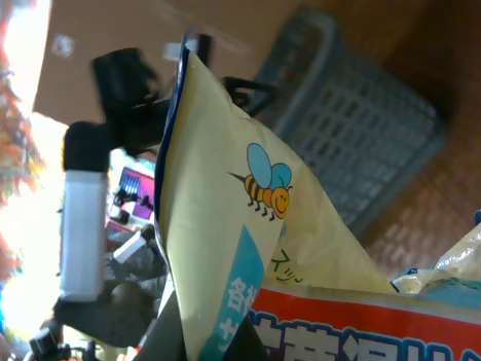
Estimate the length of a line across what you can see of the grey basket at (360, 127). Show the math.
Real size: about 35.6 cm
Edges: (270, 54), (407, 182)
Apparent size = sqrt((407 - 270)^2 + (182 - 54)^2) = 187 px
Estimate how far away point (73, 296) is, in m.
0.456
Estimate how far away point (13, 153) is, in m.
2.424
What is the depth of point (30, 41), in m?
2.026
